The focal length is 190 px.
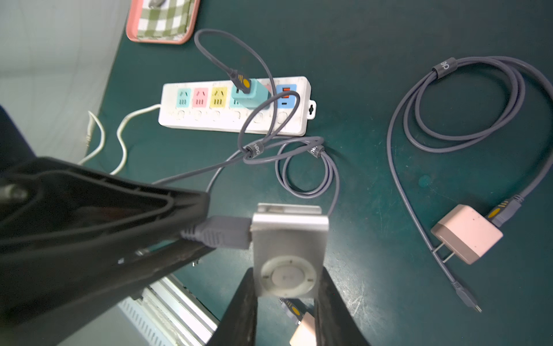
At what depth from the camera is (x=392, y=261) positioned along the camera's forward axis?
0.251 m

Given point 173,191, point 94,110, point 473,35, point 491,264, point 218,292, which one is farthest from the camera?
point 94,110

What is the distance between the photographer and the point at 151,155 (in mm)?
443

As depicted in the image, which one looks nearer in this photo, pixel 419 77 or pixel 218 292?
pixel 419 77

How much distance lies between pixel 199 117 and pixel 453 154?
38.7 cm

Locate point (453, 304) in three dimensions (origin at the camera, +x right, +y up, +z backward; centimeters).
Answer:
(19.7, -14.7, -22.5)

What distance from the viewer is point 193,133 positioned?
0.398m

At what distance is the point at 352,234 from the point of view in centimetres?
27.1

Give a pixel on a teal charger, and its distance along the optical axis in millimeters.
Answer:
(250, 94), 270 millimeters

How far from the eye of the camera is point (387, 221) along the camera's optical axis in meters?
0.257

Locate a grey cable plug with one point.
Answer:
(221,232)

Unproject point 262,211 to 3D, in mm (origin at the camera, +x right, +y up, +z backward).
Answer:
(-8, -15, -75)

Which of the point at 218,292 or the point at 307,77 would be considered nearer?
the point at 307,77

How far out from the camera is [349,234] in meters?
0.273

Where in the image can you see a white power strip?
[236,104]

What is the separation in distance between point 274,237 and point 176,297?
1.389ft

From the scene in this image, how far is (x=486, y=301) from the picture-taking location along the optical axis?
0.214 metres

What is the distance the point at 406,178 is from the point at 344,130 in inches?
3.95

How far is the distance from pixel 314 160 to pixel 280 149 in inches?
2.34

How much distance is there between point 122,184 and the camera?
82mm
